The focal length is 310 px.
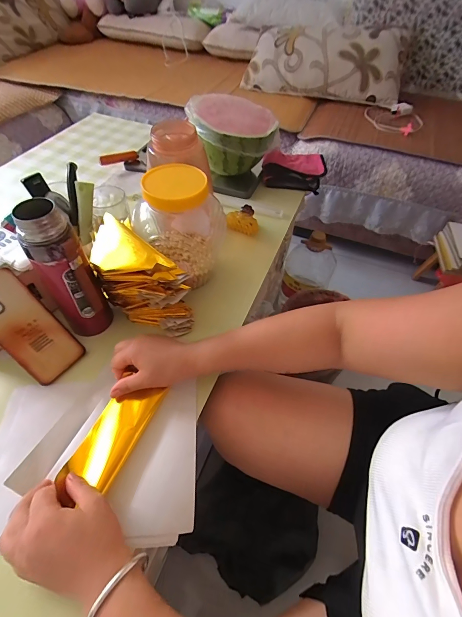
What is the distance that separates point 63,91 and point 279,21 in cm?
100.8

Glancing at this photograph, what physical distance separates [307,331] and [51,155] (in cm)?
85.4

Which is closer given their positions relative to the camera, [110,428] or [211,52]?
[110,428]

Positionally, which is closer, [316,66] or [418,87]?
[316,66]

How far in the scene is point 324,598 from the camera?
1.299 ft

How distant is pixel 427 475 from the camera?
275mm

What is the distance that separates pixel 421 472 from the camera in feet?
0.926

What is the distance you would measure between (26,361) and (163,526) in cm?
28.5

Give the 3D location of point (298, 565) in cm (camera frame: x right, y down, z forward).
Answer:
(13.2, 50.3, 61.5)

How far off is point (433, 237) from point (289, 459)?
1.058 m

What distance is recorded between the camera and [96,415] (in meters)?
0.426

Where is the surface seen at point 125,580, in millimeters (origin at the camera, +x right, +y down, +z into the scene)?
(-96, 248, 287)

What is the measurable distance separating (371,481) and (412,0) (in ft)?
7.203

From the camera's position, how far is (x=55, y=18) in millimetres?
1650

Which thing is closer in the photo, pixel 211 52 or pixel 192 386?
pixel 192 386

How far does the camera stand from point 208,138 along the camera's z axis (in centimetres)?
66.4

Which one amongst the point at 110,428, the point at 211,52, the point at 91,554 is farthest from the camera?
the point at 211,52

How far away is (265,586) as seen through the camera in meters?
0.626

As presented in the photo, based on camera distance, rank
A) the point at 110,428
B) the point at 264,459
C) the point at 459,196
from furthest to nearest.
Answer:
the point at 459,196 → the point at 264,459 → the point at 110,428

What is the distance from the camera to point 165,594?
98.4 cm

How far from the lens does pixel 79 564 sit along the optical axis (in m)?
0.287

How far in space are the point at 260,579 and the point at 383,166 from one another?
3.916 feet

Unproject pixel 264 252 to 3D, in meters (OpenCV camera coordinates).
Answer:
(0.067, -0.111, 0.626)
